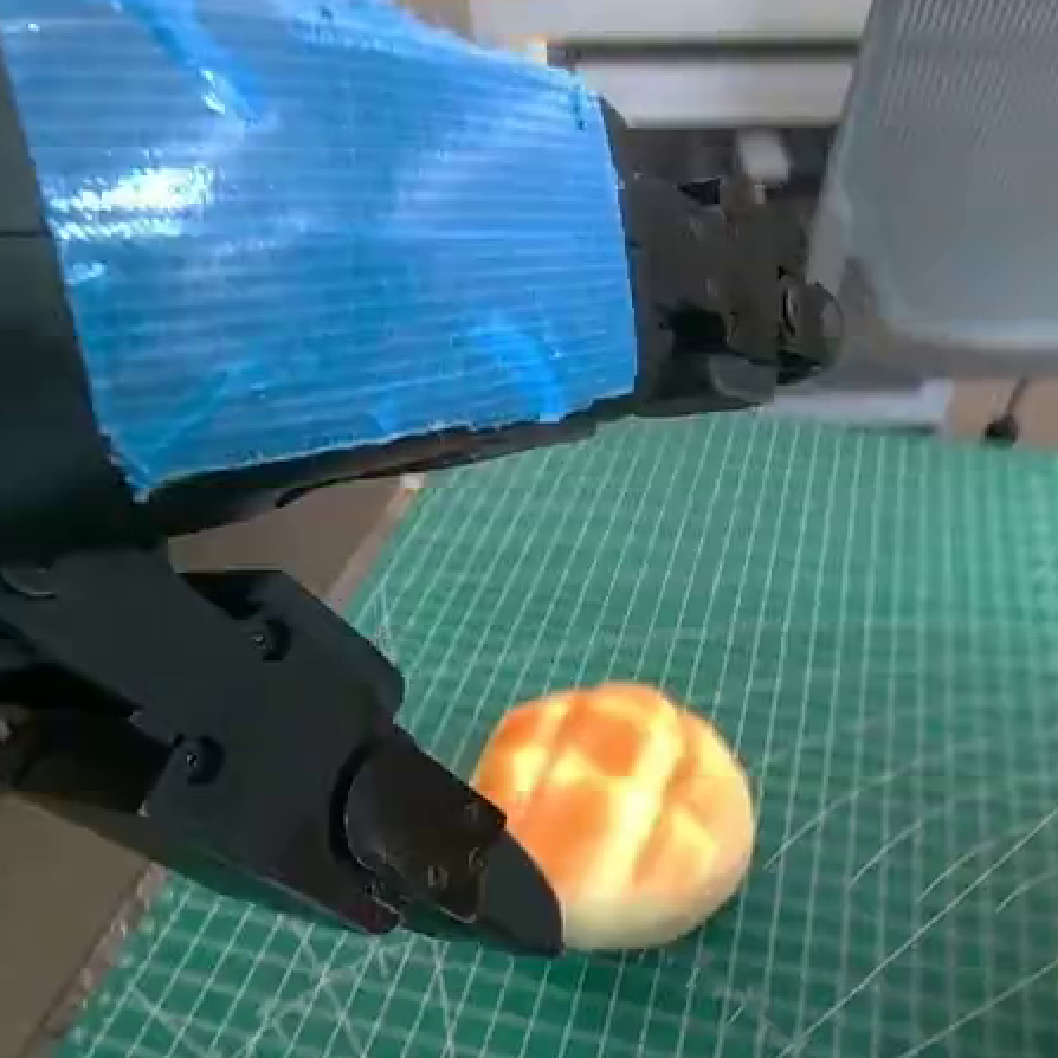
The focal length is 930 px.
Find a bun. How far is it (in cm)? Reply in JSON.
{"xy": [621, 813], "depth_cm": 22.9}
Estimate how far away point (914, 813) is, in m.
0.285
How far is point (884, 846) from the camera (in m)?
0.276
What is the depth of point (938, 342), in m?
1.001
